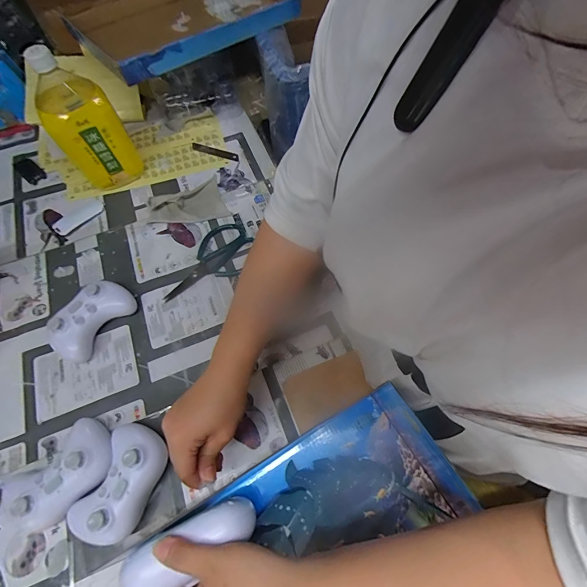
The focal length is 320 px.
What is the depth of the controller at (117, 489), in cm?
34.9
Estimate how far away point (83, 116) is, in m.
0.445
